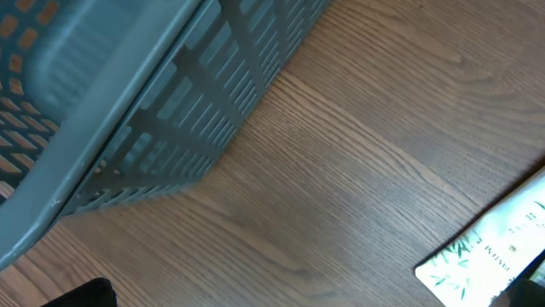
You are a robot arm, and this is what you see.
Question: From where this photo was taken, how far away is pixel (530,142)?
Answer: Approximately 36.8 centimeters.

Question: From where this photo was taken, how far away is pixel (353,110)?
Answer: Approximately 40.1 centimeters.

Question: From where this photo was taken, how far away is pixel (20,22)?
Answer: Approximately 40.3 centimeters.

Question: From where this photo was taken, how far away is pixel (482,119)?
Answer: Approximately 37.9 centimeters.

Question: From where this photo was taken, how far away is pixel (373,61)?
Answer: Approximately 40.6 centimeters.

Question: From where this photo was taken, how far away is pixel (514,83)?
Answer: Approximately 37.9 centimeters.

